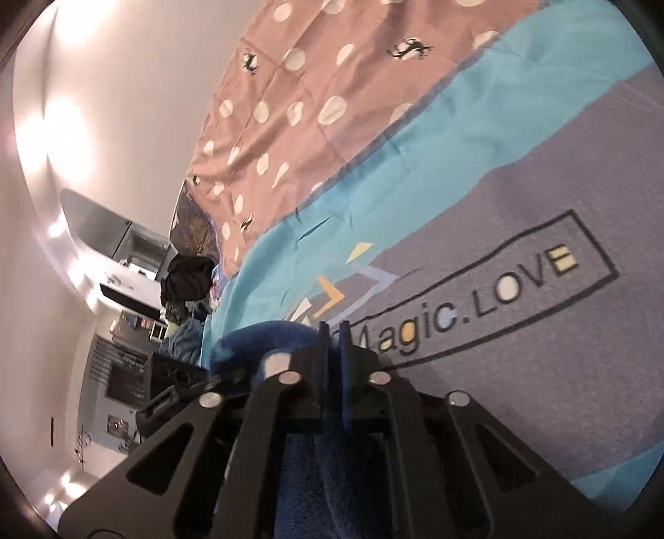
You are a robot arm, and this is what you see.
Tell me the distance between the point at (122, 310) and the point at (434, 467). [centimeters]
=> approx. 491.4 cm
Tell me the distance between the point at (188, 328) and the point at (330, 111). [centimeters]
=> approx. 90.4 cm
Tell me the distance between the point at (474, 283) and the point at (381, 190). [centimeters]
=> approx. 25.5 cm
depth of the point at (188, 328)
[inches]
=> approx. 34.1 in
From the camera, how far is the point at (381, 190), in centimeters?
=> approx. 33.4 cm
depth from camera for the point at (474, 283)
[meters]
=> approx. 0.103 m
